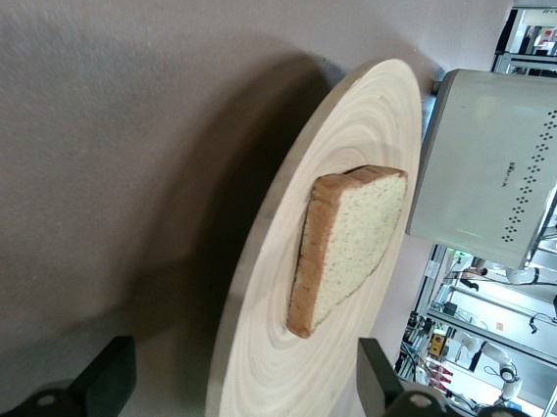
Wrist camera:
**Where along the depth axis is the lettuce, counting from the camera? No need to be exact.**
I can't find the lettuce in this picture.

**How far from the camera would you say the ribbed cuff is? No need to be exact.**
I'd need a view that shows the ribbed cuff, and this one doesn't.

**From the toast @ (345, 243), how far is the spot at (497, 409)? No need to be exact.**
0.16 m

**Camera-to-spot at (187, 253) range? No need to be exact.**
0.18 m

